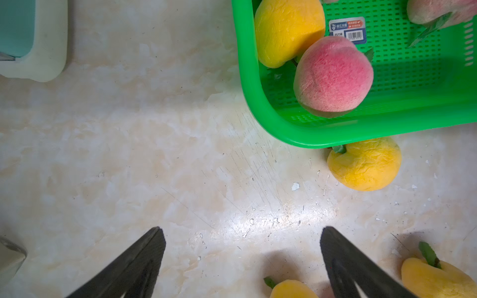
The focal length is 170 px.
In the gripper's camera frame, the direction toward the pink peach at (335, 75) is up.
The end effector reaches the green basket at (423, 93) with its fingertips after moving 28 centimetres to the right, 4 centimetres up and 19 centimetres forward.
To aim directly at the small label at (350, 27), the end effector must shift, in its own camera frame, up.
